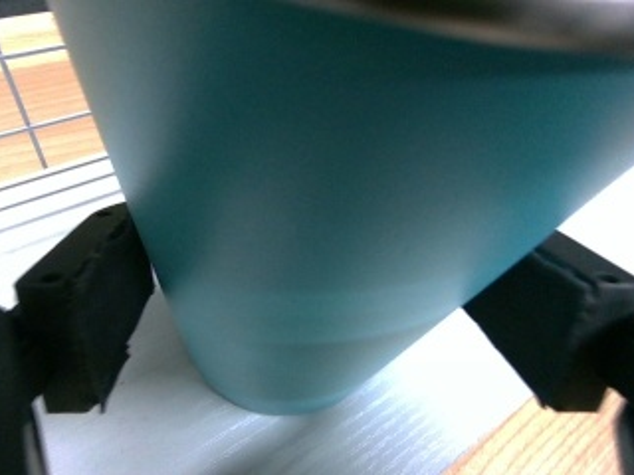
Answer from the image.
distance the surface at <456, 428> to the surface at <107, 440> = 0.095m.
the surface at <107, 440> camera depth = 0.105m.
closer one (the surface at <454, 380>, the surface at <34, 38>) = The surface at <454, 380>.
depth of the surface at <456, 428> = 0.125m.
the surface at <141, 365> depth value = 0.118m.
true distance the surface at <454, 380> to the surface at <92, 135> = 0.181m.
